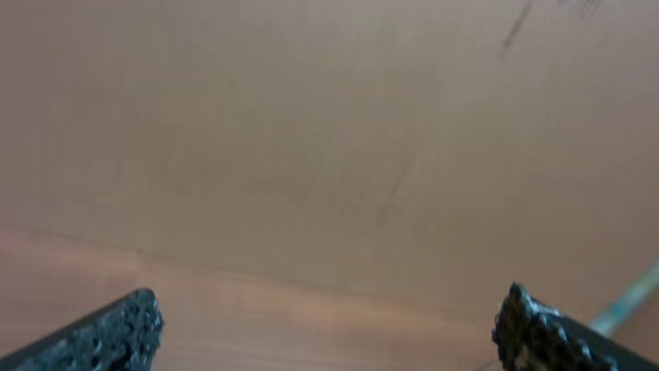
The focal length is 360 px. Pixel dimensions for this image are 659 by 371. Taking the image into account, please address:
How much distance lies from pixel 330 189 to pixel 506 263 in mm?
430

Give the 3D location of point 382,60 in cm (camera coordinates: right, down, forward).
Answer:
(7.9, -18.5, 52.7)

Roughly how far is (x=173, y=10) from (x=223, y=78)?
10.1 cm

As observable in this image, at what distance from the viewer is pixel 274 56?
502 mm

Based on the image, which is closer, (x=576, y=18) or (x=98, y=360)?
(x=98, y=360)

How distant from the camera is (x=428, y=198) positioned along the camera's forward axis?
647 mm

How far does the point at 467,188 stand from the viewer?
65.2 cm

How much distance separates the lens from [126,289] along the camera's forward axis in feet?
1.780

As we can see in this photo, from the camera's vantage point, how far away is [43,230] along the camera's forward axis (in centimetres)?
56.0

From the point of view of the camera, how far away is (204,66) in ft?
1.621

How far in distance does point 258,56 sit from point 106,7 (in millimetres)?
192

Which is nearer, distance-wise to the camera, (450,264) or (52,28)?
(52,28)

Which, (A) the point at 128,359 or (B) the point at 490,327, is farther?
(B) the point at 490,327

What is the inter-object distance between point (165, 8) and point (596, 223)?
88.3cm

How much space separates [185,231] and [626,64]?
31.09 inches

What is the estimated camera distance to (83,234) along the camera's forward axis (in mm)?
573

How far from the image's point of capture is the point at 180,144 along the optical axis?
0.535 m

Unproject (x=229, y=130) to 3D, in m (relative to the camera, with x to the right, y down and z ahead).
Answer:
(-0.150, -0.082, 0.538)

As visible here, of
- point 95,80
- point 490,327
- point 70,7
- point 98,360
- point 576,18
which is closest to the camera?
point 98,360

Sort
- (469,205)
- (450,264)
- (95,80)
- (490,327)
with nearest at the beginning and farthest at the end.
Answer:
(95,80) < (469,205) < (450,264) < (490,327)

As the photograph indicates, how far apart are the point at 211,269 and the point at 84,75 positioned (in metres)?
0.358

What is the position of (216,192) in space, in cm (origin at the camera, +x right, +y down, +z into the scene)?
(-18.0, 1.1, 57.8)

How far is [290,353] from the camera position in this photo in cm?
55.4
